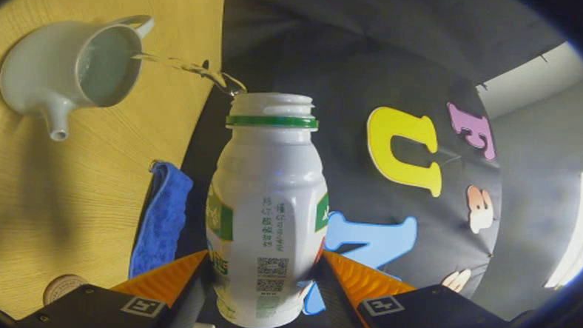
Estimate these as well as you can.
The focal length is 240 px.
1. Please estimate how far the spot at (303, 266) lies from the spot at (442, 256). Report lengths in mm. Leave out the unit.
764
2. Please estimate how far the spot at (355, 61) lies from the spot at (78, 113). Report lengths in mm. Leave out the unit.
640
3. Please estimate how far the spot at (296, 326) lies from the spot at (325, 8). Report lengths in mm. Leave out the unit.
976
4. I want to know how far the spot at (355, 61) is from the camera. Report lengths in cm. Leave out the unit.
59
